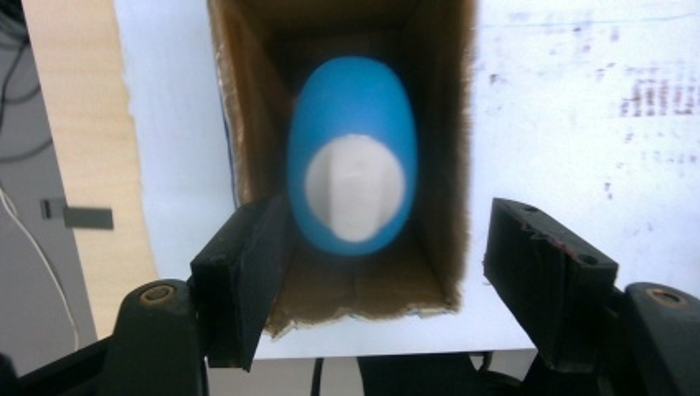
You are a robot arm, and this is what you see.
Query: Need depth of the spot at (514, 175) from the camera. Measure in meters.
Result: 0.306
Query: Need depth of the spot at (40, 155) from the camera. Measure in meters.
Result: 1.099
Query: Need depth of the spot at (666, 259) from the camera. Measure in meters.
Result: 0.330
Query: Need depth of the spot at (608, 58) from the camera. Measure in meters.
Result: 0.285
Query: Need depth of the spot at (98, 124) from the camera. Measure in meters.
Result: 0.294
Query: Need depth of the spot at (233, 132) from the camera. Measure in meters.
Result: 0.148
